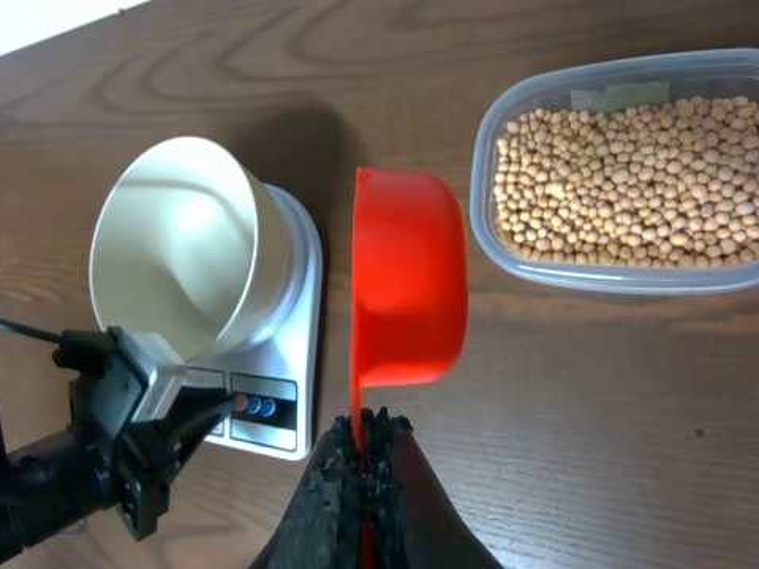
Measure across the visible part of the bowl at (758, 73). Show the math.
Real size ≈ 12.3 cm
Edges: (652, 56), (652, 293)
Size in the image = 293 − 56 = 237 px
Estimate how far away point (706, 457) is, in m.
0.286
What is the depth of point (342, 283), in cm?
41.1
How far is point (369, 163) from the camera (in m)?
0.416
